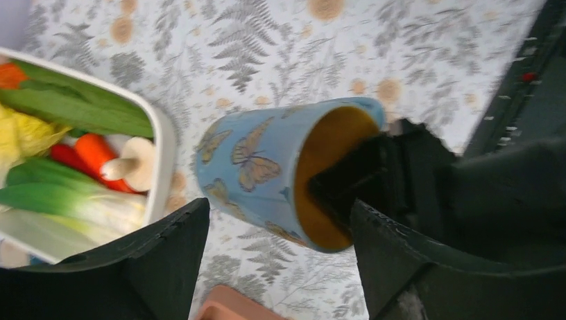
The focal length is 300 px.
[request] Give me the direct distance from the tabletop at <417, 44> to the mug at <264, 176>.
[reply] Straight line: 12.6 in.
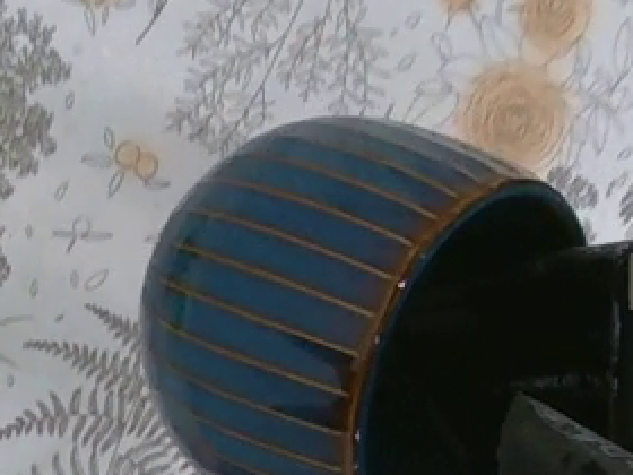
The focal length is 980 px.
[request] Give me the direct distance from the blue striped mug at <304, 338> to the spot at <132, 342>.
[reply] Straight line: 8.6 in.
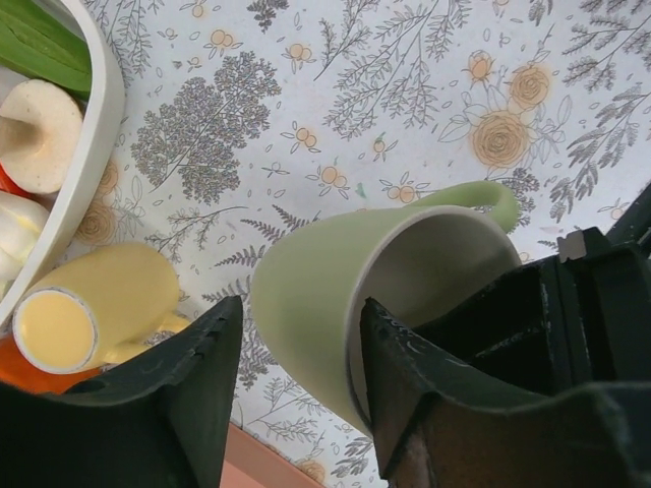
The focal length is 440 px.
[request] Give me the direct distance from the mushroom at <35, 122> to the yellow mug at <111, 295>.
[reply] Straight line: 5.5 in.
